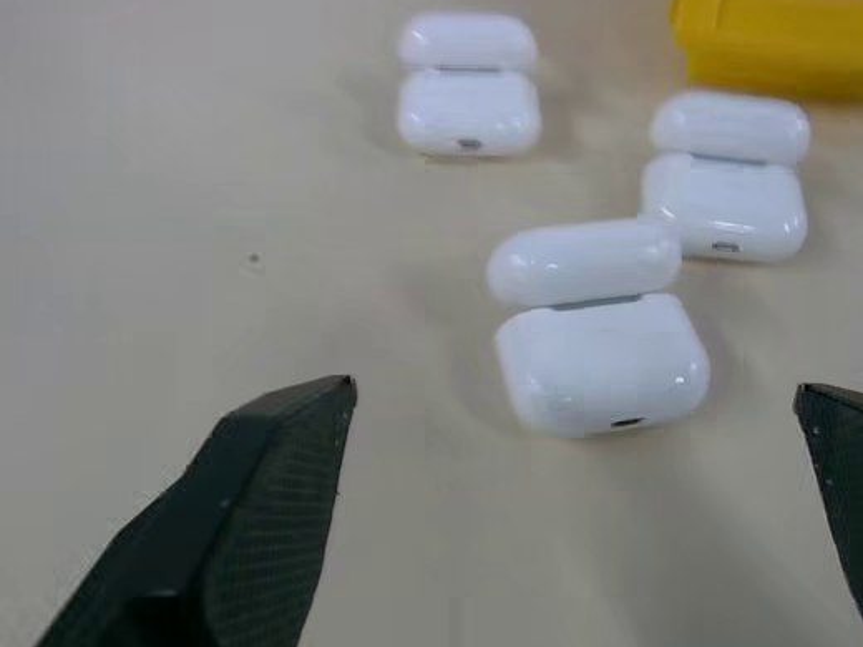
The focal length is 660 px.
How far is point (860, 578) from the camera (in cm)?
8.1
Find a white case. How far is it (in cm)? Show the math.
Location: (739, 229)
Edges: (642, 201), (805, 214)
Size in pixels = sqrt((805 - 642)^2 + (214 - 201)^2) = 164 px
Real size ≈ 5.1 cm
Distance = focal length * real size / size in pixels = 660 * 5.1 / 164 = 20.5 cm
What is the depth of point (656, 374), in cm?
17.2
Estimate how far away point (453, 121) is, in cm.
22.7
